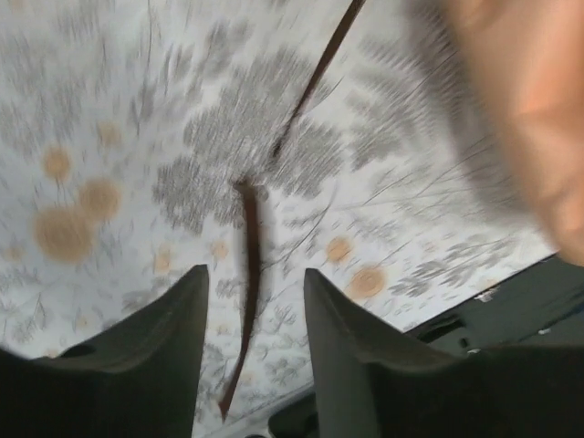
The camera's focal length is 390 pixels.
[request] For the surface at [485, 329] and the surface at [379, 129], which is farther from the camera?
[reply] surface at [485, 329]
[request] For the surface at [349, 163] and the surface at [429, 338], which is farther from the camera?
[reply] surface at [429, 338]
[request] For the surface at [95, 174] and the surface at [495, 46], which is farther from the camera?
[reply] surface at [95, 174]
[request] Now find how far the surface at [485, 329] is from the ribbon at [248, 237]. I need it in mm. Just the number.
[reply] 221
[request] From the camera, how far is the ribbon at [248, 237] in mm? Just the number.
[reply] 304
[request] Work out how far the surface at [450, 274] is from the camera's viewpoint. I need it in mm. Just the number.
[reply] 331
[request] Could you work out the distance between the surface at [349, 163] and the surface at [95, 174] in mm? Just the number.
[reply] 187
